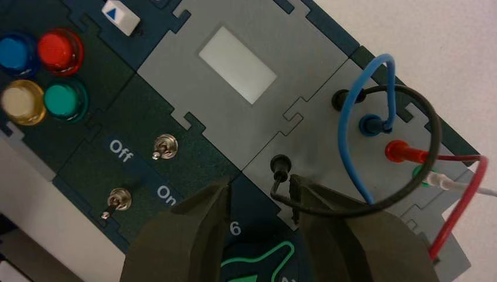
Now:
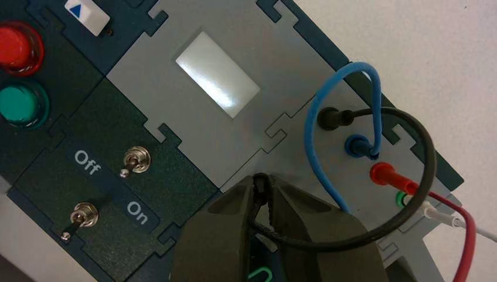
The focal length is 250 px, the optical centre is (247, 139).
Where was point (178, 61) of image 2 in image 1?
[201, 54]
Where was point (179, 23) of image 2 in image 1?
[201, 20]
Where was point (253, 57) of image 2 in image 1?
[269, 47]
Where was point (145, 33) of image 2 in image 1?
[170, 31]
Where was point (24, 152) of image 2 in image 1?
[66, 143]
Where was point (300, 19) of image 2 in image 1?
[312, 9]
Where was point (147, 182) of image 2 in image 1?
[175, 167]
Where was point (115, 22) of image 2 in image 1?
[144, 22]
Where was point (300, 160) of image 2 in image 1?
[317, 141]
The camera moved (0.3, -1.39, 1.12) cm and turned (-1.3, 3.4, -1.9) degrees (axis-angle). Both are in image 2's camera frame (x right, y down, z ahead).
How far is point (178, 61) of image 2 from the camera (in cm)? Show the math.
In image 1: (201, 54)
Lens distortion: small
Without the rotation = (201, 54) rotated by (1.3, -3.4, 1.9) degrees = (188, 45)
Disparity in y = 45 − 61 = -16 px
Pixels from centre = 45 − 139 = -94 px
Depth = (focal length × move down − pixels from centre × move ahead) ÷ disparity = (250 × (-1.39) − (-94) × 1.12) ÷ (-16) = (-347.5 − (-105.28)) ÷ (-16) = -242.22 ÷ (-16) = 15.1 cm
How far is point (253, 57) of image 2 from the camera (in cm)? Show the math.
In image 1: (269, 47)
Lens distortion: small
Without the rotation = (269, 47) rotated by (1.3, -3.4, 1.9) degrees = (257, 41)
Disparity in y = 41 − 57 = -16 px
Pixels from centre = 41 − 139 = -98 px
Depth = (focal length × move down − pixels from centre × move ahead) ÷ disparity = (250 × (-1.39) − (-98) × 1.12) ÷ (-16) = (-347.5 − (-109.76)) ÷ (-16) = -237.74 ÷ (-16) = 14.9 cm
